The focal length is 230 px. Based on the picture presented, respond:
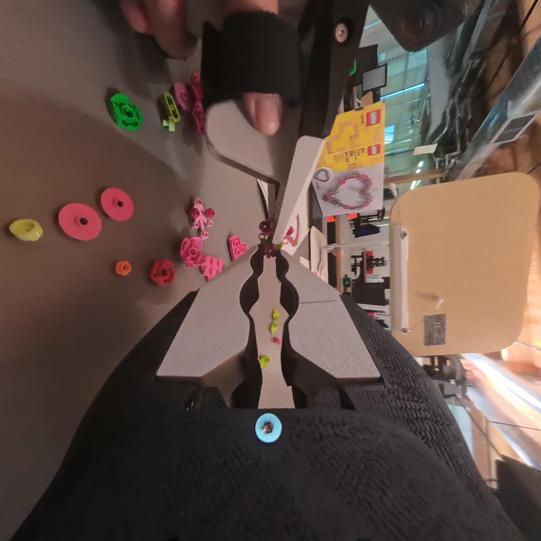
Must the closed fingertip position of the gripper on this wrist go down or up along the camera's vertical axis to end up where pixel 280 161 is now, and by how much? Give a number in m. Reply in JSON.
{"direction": "up", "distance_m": 0.044}

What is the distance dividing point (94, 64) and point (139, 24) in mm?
29

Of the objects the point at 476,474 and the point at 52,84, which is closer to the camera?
the point at 476,474

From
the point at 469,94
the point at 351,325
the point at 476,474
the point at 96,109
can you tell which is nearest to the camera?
the point at 476,474

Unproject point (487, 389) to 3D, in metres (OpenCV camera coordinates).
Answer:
(4.204, 2.297, 4.389)

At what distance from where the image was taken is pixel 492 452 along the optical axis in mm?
4589

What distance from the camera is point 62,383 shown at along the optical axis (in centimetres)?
9.4

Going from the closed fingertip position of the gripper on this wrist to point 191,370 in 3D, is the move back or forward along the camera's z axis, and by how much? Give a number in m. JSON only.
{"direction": "back", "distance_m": 0.087}

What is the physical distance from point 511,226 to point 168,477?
576 millimetres

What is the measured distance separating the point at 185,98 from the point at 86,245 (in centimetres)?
12.6

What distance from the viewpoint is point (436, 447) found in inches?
1.98

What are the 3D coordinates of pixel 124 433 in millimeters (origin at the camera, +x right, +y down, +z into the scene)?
(-34, 38, 53)

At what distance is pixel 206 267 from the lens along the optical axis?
0.170 meters

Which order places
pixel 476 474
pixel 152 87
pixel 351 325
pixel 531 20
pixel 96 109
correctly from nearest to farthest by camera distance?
pixel 476 474 → pixel 351 325 → pixel 96 109 → pixel 152 87 → pixel 531 20

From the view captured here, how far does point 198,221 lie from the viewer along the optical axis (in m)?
0.169

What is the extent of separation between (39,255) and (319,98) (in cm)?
13.4

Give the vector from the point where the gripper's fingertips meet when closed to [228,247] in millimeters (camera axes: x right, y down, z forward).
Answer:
(-38, -7, 52)

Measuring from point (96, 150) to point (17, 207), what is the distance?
0.044 m

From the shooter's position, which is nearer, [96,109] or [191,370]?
[191,370]

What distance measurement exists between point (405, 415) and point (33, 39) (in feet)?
0.602

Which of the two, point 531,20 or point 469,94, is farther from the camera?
point 469,94

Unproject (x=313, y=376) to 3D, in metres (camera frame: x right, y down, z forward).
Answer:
(0.013, 0.032, 0.068)

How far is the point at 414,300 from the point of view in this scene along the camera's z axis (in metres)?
0.450

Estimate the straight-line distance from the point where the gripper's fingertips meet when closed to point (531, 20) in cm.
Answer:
612.7

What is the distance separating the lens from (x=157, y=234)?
0.138m

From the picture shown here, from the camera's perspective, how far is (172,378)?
64mm

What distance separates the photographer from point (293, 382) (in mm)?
76
